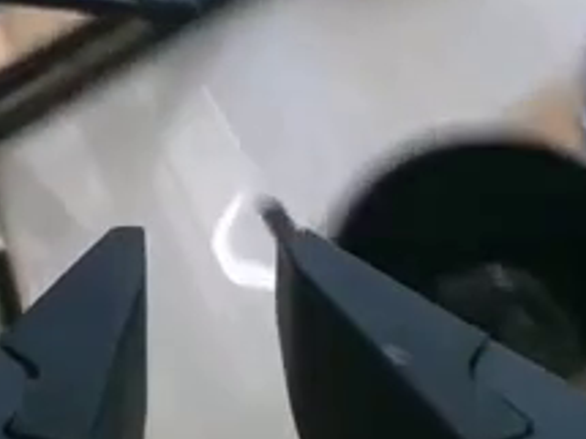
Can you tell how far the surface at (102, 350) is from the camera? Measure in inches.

2.9 in.

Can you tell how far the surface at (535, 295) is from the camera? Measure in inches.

15.4 in.

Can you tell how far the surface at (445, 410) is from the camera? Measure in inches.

2.8 in.

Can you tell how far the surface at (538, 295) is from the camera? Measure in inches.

15.4 in.

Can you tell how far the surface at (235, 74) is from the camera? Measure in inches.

28.2 in.

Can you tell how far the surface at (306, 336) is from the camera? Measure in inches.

3.9 in.

